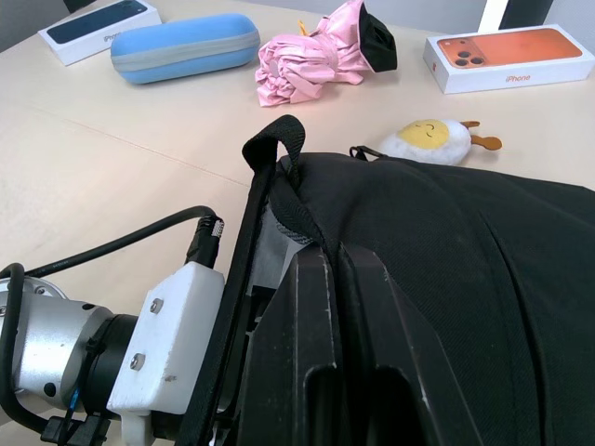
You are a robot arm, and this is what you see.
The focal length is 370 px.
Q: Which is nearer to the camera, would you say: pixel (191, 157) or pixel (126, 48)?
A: pixel (191, 157)
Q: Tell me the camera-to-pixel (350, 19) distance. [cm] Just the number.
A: 40.5
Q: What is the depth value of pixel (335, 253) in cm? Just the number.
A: 9.3
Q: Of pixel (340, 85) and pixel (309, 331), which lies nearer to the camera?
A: pixel (309, 331)
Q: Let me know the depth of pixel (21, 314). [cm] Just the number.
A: 16.3
